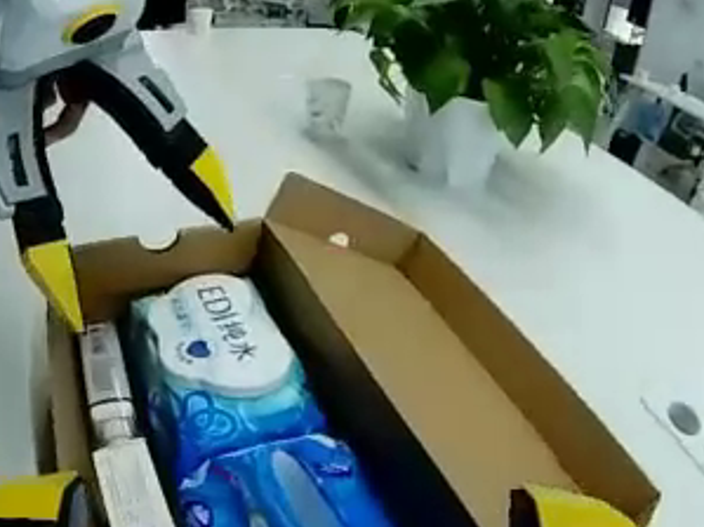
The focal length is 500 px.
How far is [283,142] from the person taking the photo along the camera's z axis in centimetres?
70.7

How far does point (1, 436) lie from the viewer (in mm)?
250

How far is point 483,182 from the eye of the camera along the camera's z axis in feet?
2.313

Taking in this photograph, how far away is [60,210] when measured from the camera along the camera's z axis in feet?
0.665

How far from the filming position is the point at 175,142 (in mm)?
249

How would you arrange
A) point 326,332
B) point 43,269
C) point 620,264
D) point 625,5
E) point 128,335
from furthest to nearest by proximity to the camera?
1. point 625,5
2. point 620,264
3. point 128,335
4. point 326,332
5. point 43,269

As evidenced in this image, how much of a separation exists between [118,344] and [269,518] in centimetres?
17.0

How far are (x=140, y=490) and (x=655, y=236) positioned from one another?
764 millimetres

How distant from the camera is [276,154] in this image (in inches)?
26.27

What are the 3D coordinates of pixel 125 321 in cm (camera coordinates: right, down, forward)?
(-15.3, 4.0, 31.3)

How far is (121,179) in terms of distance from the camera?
0.547m

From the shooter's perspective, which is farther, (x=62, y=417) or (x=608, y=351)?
(x=608, y=351)

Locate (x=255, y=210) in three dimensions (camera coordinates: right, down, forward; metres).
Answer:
(-0.105, -0.058, 0.534)

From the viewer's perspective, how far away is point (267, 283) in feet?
1.131

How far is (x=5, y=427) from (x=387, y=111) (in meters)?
0.820

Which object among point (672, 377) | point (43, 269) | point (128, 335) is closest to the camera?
point (43, 269)

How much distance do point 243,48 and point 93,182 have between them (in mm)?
864

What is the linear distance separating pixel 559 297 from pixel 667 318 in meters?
0.155

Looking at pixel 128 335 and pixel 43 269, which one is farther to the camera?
pixel 128 335

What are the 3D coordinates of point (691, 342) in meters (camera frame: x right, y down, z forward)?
(0.389, 0.090, 0.467)

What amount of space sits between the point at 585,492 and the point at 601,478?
0.052 ft

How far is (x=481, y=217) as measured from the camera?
1.998 feet
